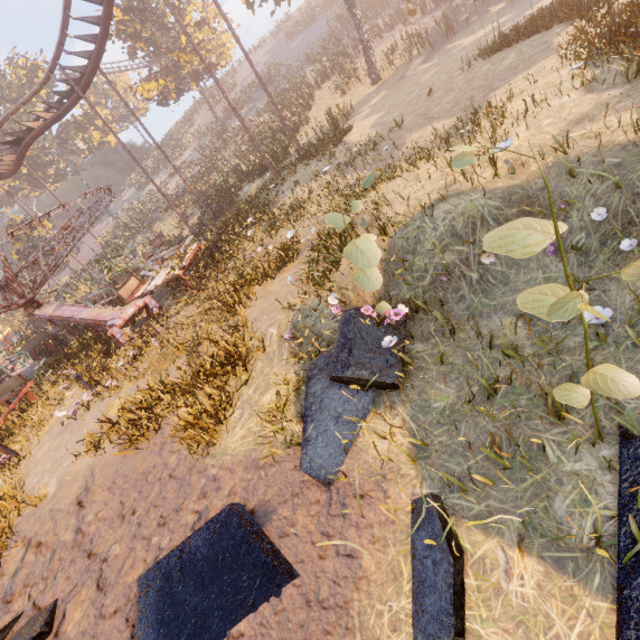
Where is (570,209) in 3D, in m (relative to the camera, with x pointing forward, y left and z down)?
(3.78, -2.70, -1.19)

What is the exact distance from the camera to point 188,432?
5.68 m

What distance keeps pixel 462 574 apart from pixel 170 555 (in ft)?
10.4

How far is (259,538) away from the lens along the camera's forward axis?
367 centimetres

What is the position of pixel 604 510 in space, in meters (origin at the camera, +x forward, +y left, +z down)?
(2.42, -1.93, 1.29)

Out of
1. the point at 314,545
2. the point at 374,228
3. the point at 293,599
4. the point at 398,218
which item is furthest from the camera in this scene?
the point at 374,228

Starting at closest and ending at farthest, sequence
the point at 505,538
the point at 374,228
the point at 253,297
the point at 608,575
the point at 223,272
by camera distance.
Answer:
1. the point at 608,575
2. the point at 505,538
3. the point at 374,228
4. the point at 253,297
5. the point at 223,272

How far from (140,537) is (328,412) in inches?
120

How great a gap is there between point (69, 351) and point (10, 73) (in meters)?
52.5

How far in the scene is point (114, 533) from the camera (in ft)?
16.6

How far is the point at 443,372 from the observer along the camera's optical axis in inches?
160

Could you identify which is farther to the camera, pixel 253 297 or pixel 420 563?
pixel 253 297

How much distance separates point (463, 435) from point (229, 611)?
2.66m

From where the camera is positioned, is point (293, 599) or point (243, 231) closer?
point (293, 599)

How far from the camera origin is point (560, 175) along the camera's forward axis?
3.93 meters

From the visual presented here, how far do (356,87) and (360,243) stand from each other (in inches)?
1047

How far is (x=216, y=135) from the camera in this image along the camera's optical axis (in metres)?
44.0

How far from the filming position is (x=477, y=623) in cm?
236

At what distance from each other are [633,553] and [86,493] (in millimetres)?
6836

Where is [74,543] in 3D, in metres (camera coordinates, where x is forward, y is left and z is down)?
(5.26, 3.50, 3.18)

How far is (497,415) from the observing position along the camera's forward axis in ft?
10.9

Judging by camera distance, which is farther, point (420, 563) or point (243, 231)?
point (243, 231)

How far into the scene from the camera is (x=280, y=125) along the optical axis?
2973 cm
